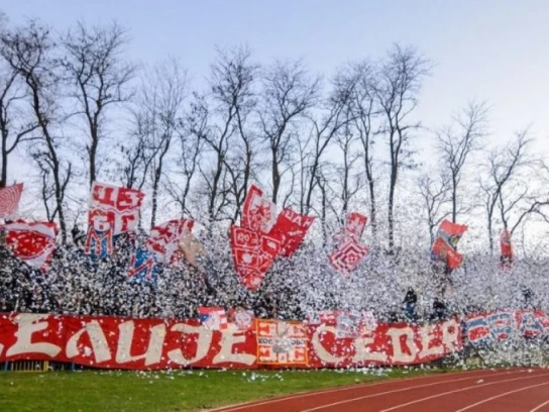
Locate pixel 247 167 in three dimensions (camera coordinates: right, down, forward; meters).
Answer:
(-1.36, -1.97, 32.35)

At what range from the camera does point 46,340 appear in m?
16.3

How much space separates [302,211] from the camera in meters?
35.3

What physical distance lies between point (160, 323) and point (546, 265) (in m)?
22.5

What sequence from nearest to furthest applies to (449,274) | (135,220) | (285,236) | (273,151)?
(135,220) → (285,236) → (449,274) → (273,151)

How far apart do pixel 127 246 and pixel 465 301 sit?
14.1 metres

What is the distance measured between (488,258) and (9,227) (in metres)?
22.4

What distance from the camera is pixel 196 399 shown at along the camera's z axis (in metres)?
14.2

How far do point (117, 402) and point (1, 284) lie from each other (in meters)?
8.00

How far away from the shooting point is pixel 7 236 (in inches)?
701

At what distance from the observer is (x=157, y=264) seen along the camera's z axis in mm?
20462

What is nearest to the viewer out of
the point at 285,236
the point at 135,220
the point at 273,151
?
the point at 135,220

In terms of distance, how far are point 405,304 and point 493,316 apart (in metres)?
3.81

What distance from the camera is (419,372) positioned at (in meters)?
22.1

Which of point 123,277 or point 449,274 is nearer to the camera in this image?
point 123,277

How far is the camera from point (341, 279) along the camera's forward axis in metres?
24.2

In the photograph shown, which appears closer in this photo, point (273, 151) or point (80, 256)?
point (80, 256)

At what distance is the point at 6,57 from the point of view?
26.9 meters

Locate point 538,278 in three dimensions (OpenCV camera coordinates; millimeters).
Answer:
(12642, 3457, 30452)

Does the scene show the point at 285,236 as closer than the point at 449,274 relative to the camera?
Yes

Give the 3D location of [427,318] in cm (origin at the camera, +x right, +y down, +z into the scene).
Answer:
(590, 434, 2456)

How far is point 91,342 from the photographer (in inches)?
668

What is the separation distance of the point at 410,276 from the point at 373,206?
23.0 ft
